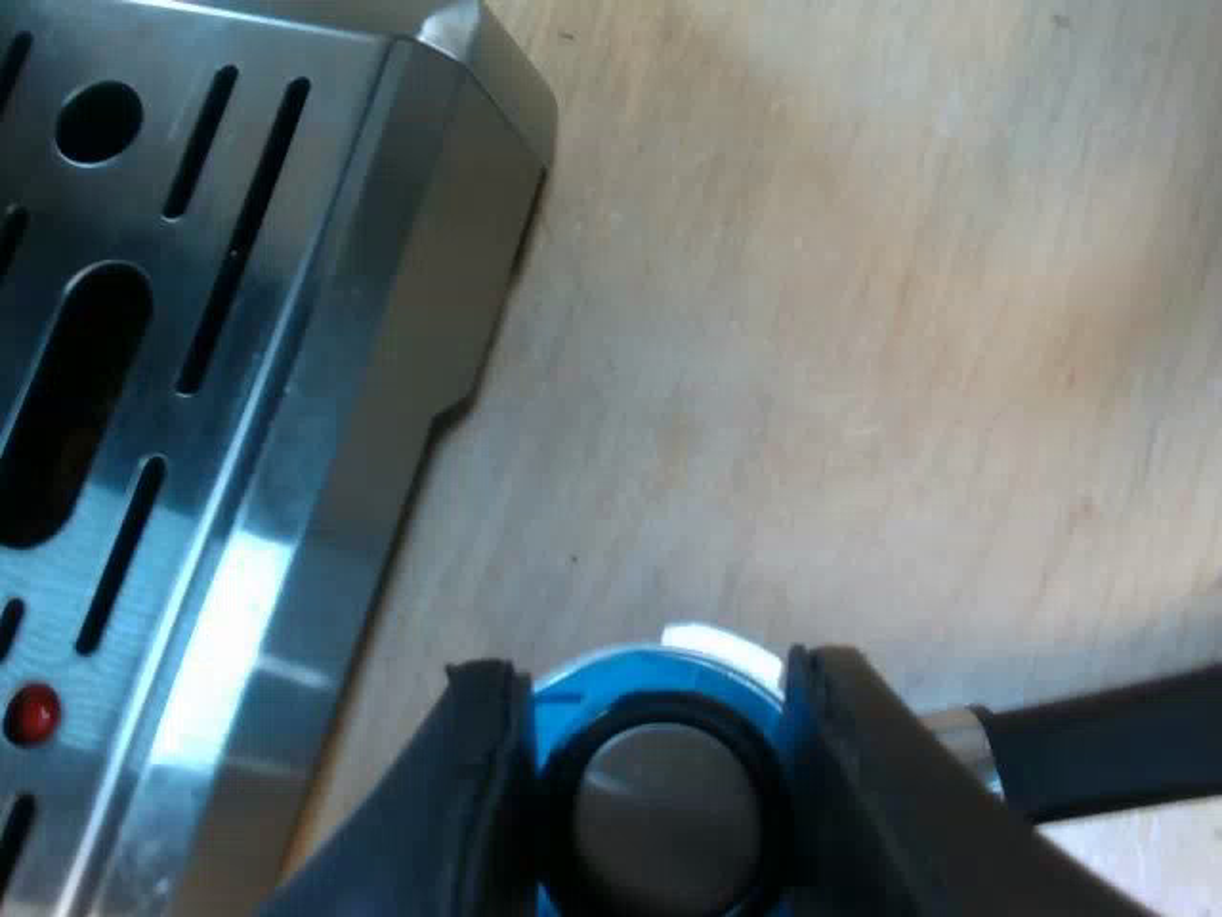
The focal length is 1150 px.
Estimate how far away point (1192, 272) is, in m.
0.253
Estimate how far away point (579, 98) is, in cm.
28.6
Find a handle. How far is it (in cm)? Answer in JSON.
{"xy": [1117, 736], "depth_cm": 20.0}
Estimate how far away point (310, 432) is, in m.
0.212
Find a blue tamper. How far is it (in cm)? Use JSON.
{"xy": [650, 793], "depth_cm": 10.9}
